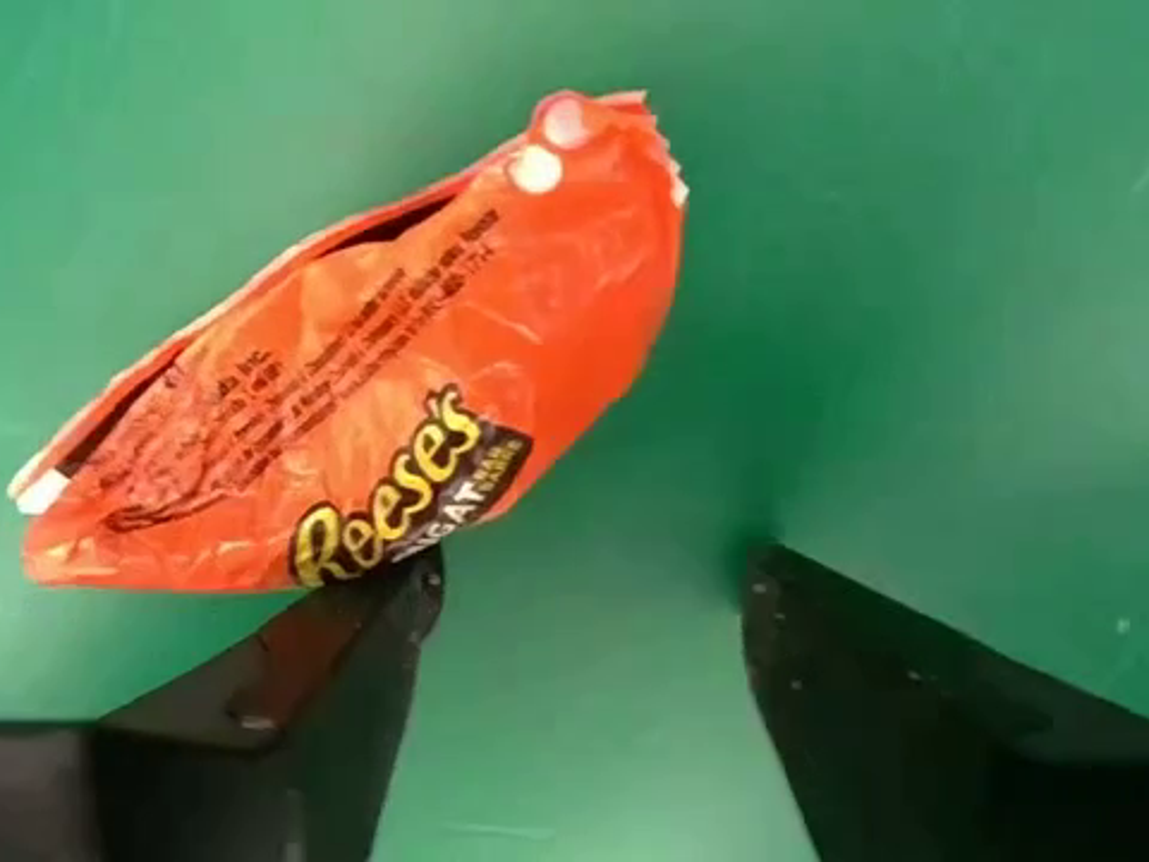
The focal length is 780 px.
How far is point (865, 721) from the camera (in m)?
0.07
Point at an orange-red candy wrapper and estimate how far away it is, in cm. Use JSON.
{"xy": [343, 420], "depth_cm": 7.5}
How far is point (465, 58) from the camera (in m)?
0.08
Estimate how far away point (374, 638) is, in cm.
8.0
